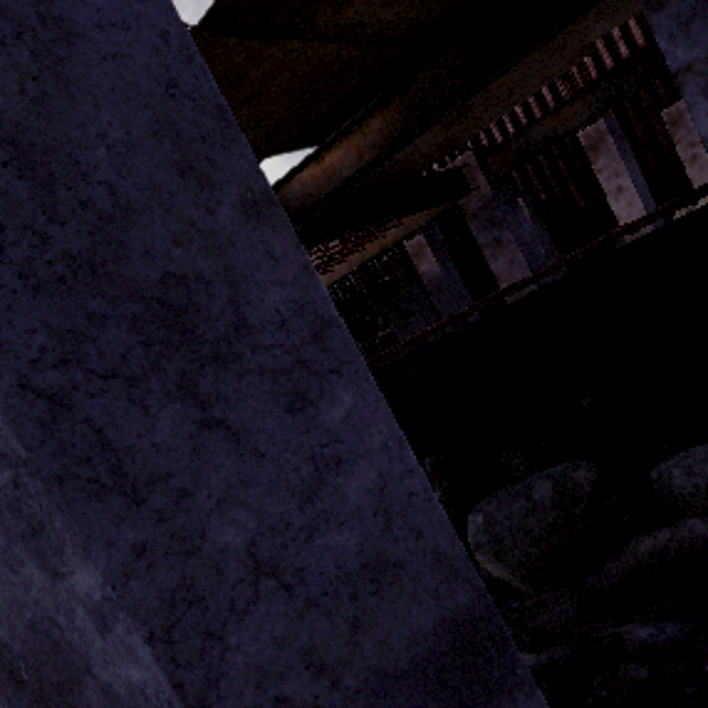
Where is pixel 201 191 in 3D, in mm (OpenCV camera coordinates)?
(-233, -249, 1348)

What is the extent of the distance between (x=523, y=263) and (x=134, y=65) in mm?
10805

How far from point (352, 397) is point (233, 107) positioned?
4.40 metres

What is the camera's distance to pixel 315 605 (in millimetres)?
1190

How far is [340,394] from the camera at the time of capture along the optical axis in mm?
1382

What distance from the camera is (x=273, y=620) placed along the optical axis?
1136 millimetres

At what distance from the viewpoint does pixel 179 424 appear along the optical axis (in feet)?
3.81

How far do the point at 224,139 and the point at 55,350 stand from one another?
514 mm

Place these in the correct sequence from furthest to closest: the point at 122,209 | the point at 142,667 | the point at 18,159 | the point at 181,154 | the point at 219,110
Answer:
1. the point at 219,110
2. the point at 181,154
3. the point at 122,209
4. the point at 18,159
5. the point at 142,667

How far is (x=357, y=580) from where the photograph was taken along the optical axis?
1.26 metres

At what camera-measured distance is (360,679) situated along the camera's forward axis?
46.9 inches

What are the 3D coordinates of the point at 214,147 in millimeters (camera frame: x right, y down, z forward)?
(-221, -331, 1401)

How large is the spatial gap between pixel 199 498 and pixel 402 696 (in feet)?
1.52

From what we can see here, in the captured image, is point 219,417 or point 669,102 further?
point 669,102

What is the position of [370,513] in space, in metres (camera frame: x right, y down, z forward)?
(0.03, 0.28, 1.33)

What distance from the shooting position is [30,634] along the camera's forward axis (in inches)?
48.1

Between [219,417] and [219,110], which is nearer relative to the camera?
[219,417]

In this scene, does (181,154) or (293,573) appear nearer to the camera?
(293,573)

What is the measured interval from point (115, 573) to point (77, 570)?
0.06 m

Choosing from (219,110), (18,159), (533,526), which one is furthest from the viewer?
(533,526)

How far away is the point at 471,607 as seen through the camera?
55.1 inches

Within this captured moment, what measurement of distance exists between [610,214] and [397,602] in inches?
939

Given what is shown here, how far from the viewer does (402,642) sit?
1.27 m
